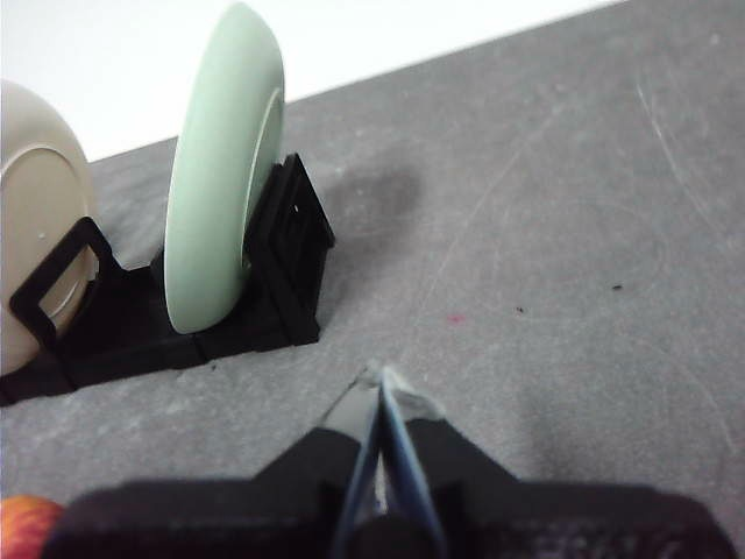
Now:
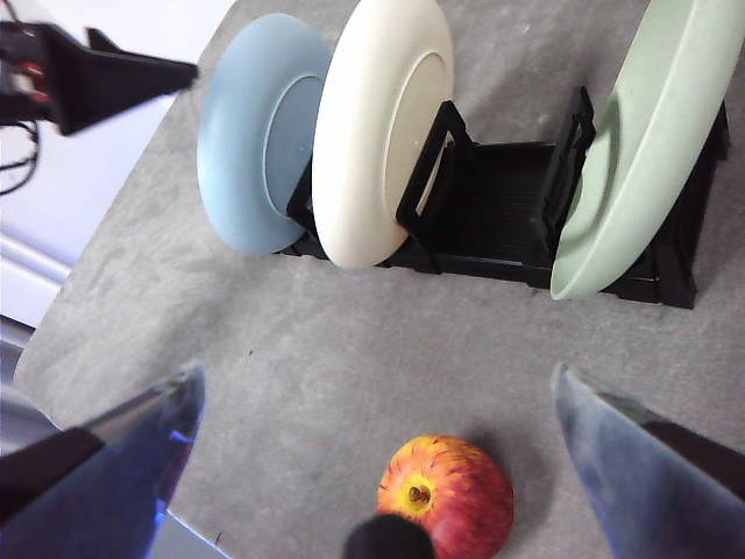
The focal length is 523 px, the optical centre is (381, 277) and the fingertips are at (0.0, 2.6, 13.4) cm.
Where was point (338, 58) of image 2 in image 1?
out of view
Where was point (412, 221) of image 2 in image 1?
[36, 320]
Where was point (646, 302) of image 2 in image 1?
[280, 347]
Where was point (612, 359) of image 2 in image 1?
[253, 401]
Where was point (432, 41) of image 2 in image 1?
[49, 138]
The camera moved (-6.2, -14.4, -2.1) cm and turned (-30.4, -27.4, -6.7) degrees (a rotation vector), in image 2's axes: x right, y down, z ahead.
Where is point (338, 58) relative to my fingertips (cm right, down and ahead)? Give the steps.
In image 1: out of view, so can't triangulate
Depth: about 28.1 cm
Right of the camera = (x - centre x) * depth / focal length = (338 - 381) * 28.1 / 523 = -2.3 cm
Down from the camera = (y - centre y) * depth / focal length = (58 - 277) * 28.1 / 523 = -11.8 cm
From the fingertips = (right, down, depth) - fingertips = (-2.3, -11.8, 28.1) - (0.0, 2.6, 13.4) = (-2.3, -14.4, 14.7) cm
Between the fingers? no
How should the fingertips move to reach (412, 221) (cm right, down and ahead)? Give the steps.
In image 1: (36, 320)
Lens distortion: small
With the camera's turn undone = (36, 320) rotated by (30.4, 27.4, 6.7) degrees = (325, 13)
Disparity in y = 13 - 221 = -208 px
Pixels from centre = 13 - 277 = -264 px
Depth = (focal length * move down - pixels from centre * move ahead) / disparity = (523 * (-14.4) - (-264) * (-2.1)) / (-208) = (-7531.2 - 554.4) / (-208) = -8085.6 / (-208) = 38.9 cm
Right of the camera = (x - centre x) * depth / focal length = (412 - 381) * 38.9 / 523 = 2.3 cm
Down from the camera = (y - centre y) * depth / focal length = (221 - 277) * 38.9 / 523 = -4.2 cm
From the fingertips = (right, down, depth) - fingertips = (2.3, -4.2, 38.9) - (0.0, 2.6, 13.4) = (2.3, -6.8, 25.5) cm
Between the fingers? no
